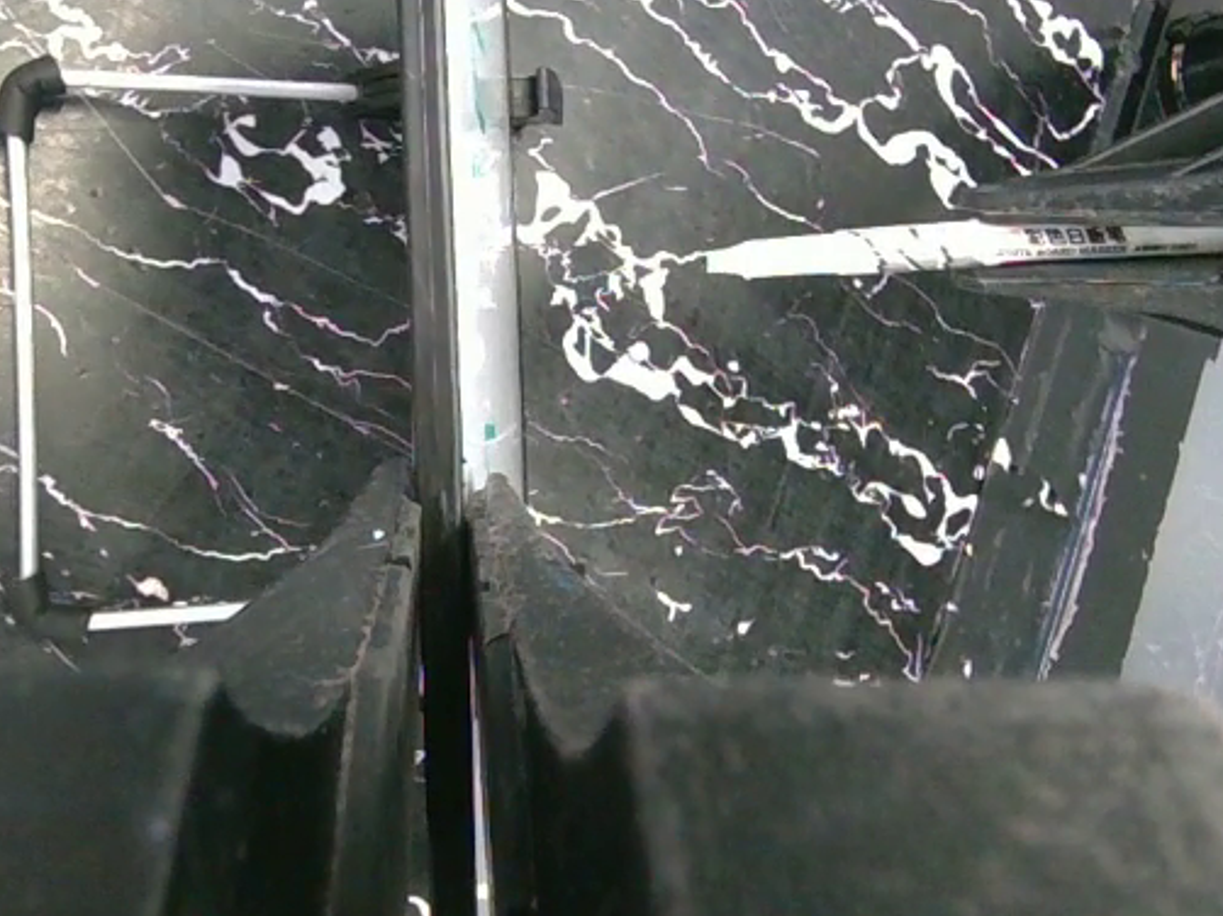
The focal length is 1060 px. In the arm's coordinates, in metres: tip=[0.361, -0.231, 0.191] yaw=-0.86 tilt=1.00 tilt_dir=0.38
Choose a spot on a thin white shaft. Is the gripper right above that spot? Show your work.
Thin white shaft: at (81, 79)
Where the gripper would land: (178, 448)
Error right in the picture ≈ -0.029 m
Error up in the picture ≈ 0.106 m
Picture right, in the arm's axes = (cos(yaw), sin(yaw)) = (cos(-0.86), sin(-0.86)) = (0.652, -0.758)
Picture up, in the arm's axes = (-sin(yaw), cos(yaw)) = (0.758, 0.652)
Move = error right × picture right + error up × picture up = -0.029 × (0.652, -0.758) + 0.106 × (0.758, 0.652) = (0.061, 0.091) m
New position = tip + move = (0.361, -0.231) + (0.061, 0.091) = (0.422, -0.140) m
Distance to move = √(0.061² + 0.091²) = 0.110 m
Lined up (within 0.02 m)? 0.110 ≥ 0.02, so no
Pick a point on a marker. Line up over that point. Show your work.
Marker: at (914, 244)
Where the gripper would land: (178, 448)
Error right in the picture ≈ 0.125 m
Error up in the picture ≈ 0.047 m
Picture right, in the arm's axes = (cos(yaw), sin(yaw)) = (cos(-0.86), sin(-0.86)) = (0.652, -0.758)
Picture up, in the arm's axes = (-sin(yaw), cos(yaw)) = (0.758, 0.652)
Move = error right × picture right + error up × picture up = 0.125 × (0.652, -0.758) + 0.047 × (0.758, 0.652) = (0.117, -0.064) m
New position = tip + move = (0.361, -0.231) + (0.117, -0.064) = (0.478, -0.295) m
Distance to move = √(0.117² + (-0.064)²) = 0.133 m
Lined up before the move (within 0.02 m)? 0.133 ≥ 0.02, so no
